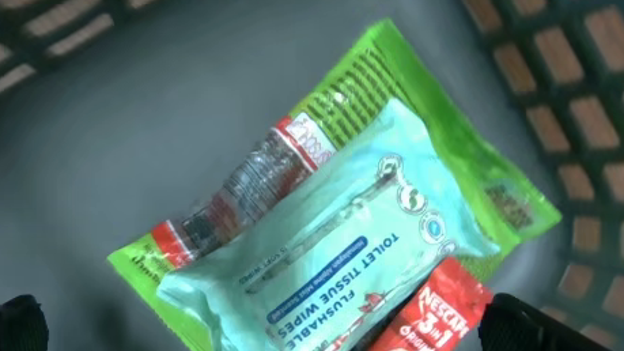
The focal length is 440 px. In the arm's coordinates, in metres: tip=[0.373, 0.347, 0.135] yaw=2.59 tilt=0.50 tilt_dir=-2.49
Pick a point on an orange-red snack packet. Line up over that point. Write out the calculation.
Orange-red snack packet: pixel (442, 313)
Going straight down, the gripper lands at: (217, 234)
Offset right in the image ≈ 0.099 m
Offset up in the image ≈ -0.033 m
Image right, in the arm's axes = (cos(yaw), sin(yaw)) = (cos(2.59), sin(2.59)) = (-0.852, 0.524)
Image up, in the arm's axes = (-sin(yaw), cos(yaw)) = (-0.524, -0.852)
Move = offset right · image right + offset up · image up = 0.099 · (-0.852, 0.524) + (-0.033) · (-0.524, -0.852) = (-0.067, 0.080) m
Target = tip + move = (0.373, 0.347) + (-0.067, 0.080) = (0.306, 0.427) m
Length of the move = √((-0.067)² + 0.080²) = 0.104 m
Lined up to begin with (within 0.02 m)? 0.104 ≥ 0.02, so no
